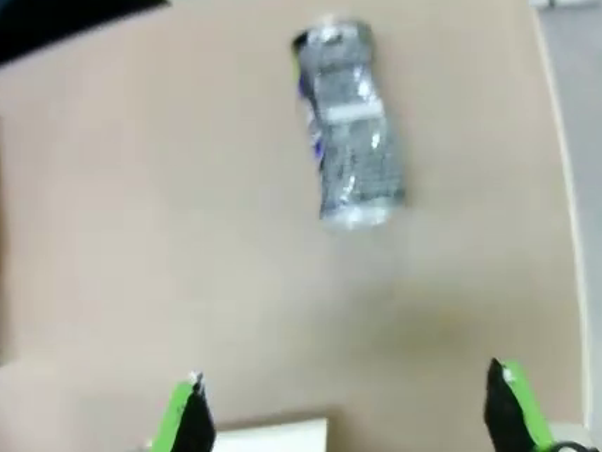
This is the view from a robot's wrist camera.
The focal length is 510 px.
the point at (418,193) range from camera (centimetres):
31.2
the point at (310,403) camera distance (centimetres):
31.7
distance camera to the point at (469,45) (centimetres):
31.4
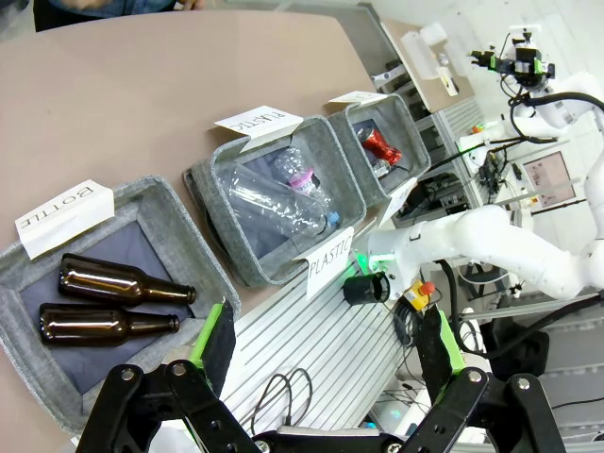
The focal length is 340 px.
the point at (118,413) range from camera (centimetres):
7.3
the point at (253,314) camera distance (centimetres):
55.3
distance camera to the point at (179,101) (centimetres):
48.0
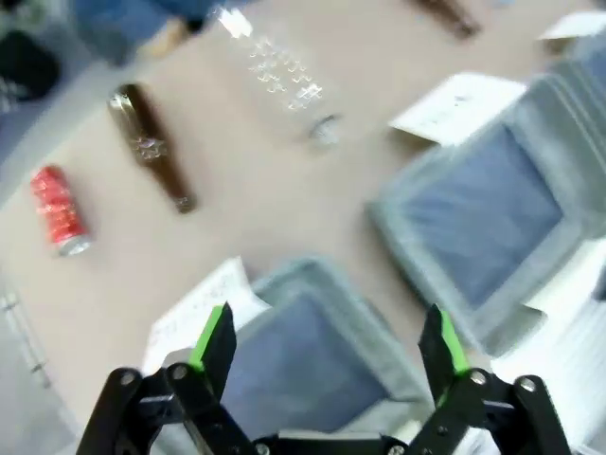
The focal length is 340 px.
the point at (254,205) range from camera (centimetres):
30.9
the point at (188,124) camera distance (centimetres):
31.2
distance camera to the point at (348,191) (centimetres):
31.5
